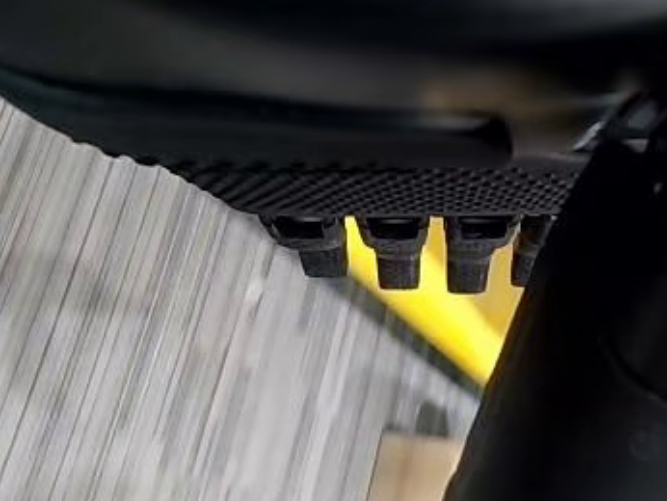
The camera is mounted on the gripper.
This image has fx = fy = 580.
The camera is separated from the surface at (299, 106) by 6.5 centimeters.
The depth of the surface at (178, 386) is 89.0 centimeters.
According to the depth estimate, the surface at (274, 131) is 7.1 centimeters from the camera.
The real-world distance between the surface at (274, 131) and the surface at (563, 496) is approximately 5.4 centimeters.
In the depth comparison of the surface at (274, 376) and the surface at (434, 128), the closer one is the surface at (434, 128).
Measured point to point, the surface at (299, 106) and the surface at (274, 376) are 102.8 centimeters apart.
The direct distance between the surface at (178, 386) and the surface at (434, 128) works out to 88.5 centimeters.
